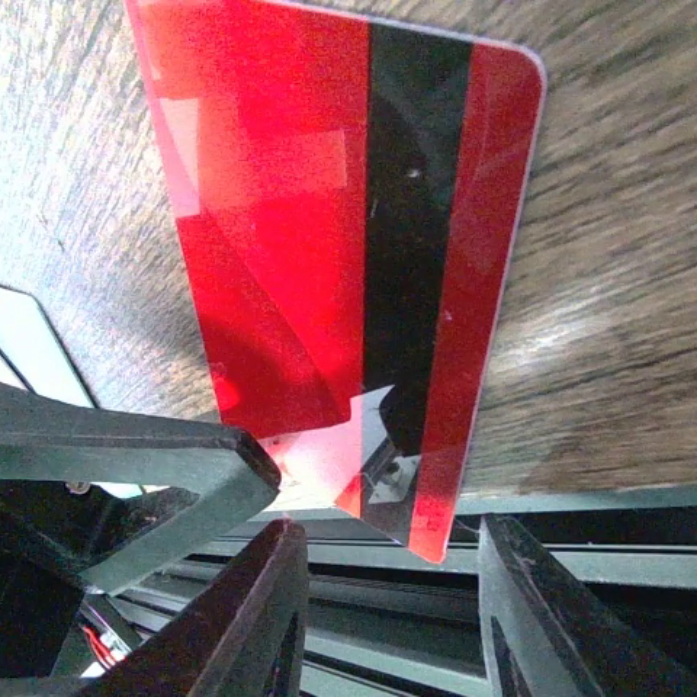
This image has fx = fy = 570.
distance gripper fingertips→the red credit card, in mm? Just the number.
Answer: 65
